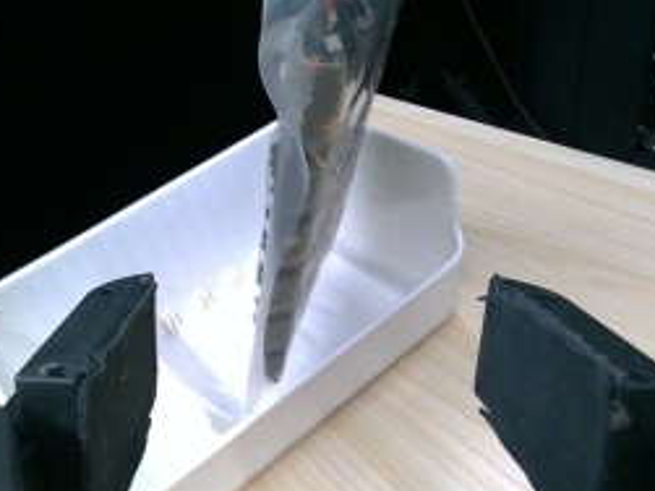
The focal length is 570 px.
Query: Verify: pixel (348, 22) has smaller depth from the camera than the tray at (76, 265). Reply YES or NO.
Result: YES
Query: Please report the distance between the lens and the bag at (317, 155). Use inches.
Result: around 7 in
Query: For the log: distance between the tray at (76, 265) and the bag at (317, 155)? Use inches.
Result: around 8 in
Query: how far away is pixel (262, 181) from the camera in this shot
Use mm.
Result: around 387 mm
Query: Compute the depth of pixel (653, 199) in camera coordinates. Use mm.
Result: around 385 mm
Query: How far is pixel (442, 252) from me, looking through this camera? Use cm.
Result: around 33 cm
